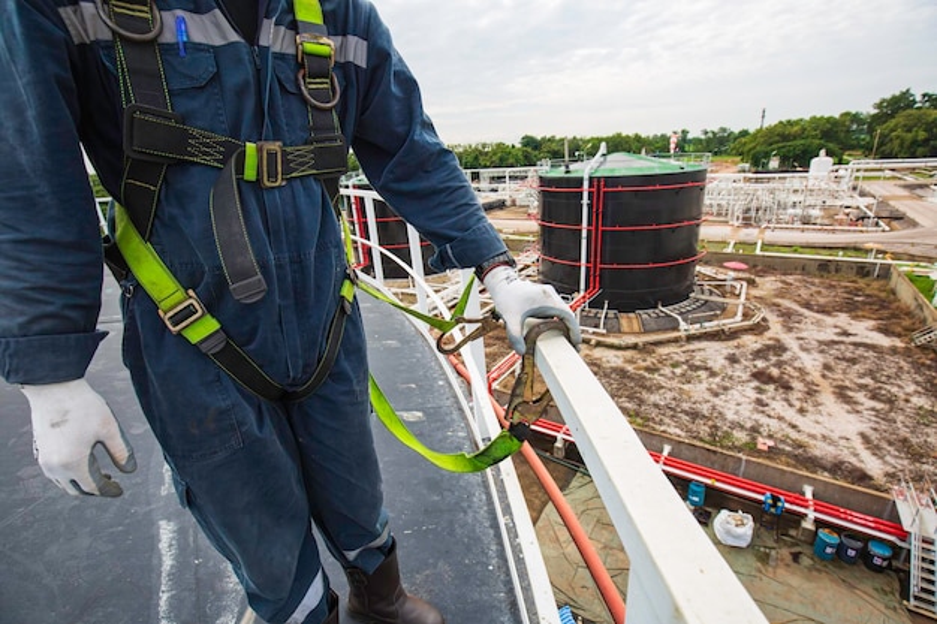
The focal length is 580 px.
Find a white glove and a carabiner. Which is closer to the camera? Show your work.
White glove: at (77, 437), depth ≈ 81.2 cm
Carabiner: at (524, 383), depth ≈ 90.0 cm
Comparison: 81.2 < 90.0
Answer: white glove
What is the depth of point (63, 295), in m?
0.79
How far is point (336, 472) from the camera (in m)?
1.00
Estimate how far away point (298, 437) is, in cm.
98.5
